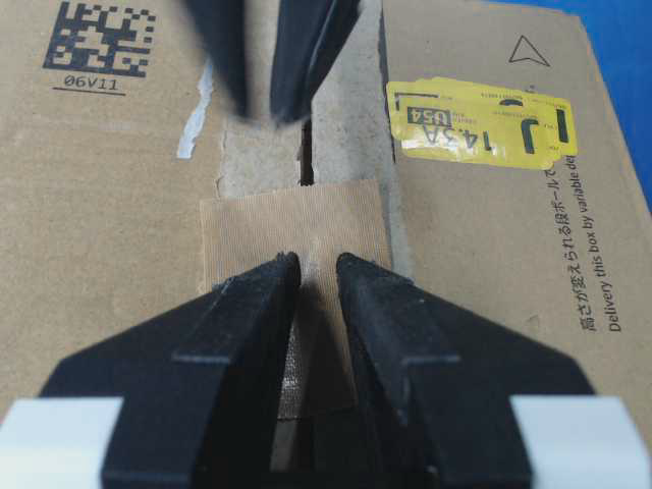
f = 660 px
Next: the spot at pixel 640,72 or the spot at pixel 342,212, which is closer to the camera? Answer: Going with the spot at pixel 342,212.
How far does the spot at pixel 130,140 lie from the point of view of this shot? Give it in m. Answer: Looks like 0.188 m.
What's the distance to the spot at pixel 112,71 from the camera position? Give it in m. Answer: The depth is 0.200 m.
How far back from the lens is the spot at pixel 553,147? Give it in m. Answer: Close to 0.207 m.
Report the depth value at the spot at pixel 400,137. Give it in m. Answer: Close to 0.198 m.
